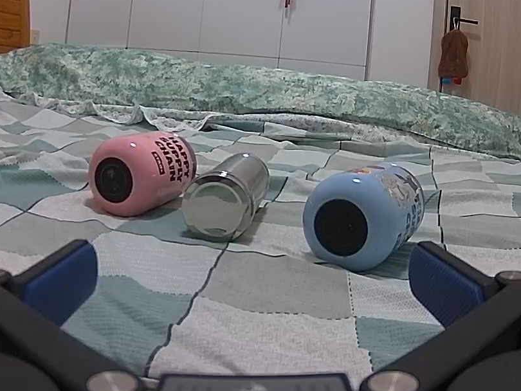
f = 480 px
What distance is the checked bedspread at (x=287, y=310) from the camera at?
27.6cm.
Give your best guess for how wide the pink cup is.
7.7cm.
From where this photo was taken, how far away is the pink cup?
45.3cm.
